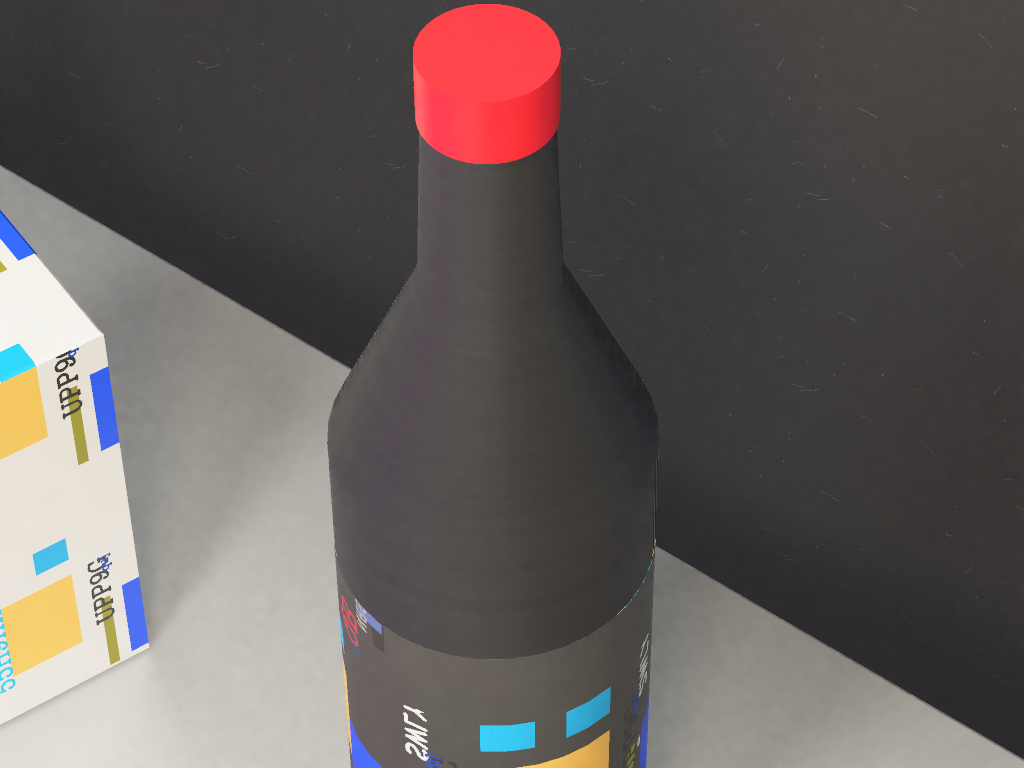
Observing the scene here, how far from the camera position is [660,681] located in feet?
3.02

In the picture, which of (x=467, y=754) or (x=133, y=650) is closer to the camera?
(x=467, y=754)

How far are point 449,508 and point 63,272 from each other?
0.36 meters

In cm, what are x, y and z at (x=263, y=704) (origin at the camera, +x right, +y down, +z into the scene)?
(-7.1, 9.1, 91.5)

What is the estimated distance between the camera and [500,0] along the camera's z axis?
106.5 cm

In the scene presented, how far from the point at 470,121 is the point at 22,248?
0.790 feet

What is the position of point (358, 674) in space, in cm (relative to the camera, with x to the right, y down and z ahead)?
(-3.7, 7.0, 77.1)

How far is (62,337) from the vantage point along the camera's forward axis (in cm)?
83.0

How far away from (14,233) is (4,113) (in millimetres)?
475

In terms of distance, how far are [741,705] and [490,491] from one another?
0.23 metres

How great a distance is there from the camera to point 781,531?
114.6 centimetres

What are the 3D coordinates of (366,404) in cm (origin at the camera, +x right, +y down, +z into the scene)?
(-3.2, 0.5, 71.4)

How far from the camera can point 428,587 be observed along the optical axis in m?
0.72

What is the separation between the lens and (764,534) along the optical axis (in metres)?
1.15

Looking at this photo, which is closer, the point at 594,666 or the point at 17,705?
the point at 594,666

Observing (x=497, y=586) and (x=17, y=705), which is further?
(x=17, y=705)

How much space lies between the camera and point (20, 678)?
902mm

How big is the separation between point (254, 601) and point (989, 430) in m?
0.25

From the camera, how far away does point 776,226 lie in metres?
1.04

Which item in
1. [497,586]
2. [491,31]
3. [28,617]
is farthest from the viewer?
[28,617]

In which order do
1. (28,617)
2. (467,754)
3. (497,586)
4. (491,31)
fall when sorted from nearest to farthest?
(491,31)
(497,586)
(467,754)
(28,617)

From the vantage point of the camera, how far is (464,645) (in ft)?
2.40

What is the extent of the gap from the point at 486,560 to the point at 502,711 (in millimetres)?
55
